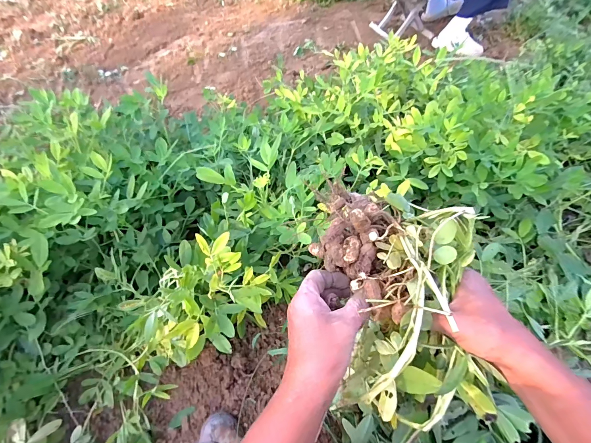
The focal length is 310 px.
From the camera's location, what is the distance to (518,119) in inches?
27.47

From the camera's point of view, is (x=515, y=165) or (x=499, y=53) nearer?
(x=515, y=165)

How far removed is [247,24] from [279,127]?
1.33 metres

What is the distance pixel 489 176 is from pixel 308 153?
1.509 feet

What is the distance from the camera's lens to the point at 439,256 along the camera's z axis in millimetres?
292

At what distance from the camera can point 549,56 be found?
1209mm

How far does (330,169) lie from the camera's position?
0.77 metres

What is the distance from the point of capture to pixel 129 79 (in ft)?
4.96

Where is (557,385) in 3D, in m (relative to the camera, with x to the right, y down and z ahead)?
(0.214, 0.134, 0.249)

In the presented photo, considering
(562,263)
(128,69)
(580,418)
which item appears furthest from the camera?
(128,69)

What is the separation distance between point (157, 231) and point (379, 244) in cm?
63.9

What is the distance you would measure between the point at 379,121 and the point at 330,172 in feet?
0.67

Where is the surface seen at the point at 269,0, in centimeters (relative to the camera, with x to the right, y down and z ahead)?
(-16.8, -145.9, 210.2)

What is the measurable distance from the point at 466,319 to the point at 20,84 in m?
2.00

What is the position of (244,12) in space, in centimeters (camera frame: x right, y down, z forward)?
(-32.1, -132.1, 201.2)

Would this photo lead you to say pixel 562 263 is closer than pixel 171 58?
Yes

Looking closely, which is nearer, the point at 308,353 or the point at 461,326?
the point at 308,353

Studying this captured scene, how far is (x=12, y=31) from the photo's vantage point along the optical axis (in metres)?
1.82

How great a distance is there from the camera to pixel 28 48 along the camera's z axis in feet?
5.46

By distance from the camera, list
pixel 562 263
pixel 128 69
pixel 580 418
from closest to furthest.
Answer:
1. pixel 580 418
2. pixel 562 263
3. pixel 128 69

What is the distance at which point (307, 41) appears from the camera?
166.8 cm

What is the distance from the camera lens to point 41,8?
204.2 cm

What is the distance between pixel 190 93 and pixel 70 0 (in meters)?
1.46
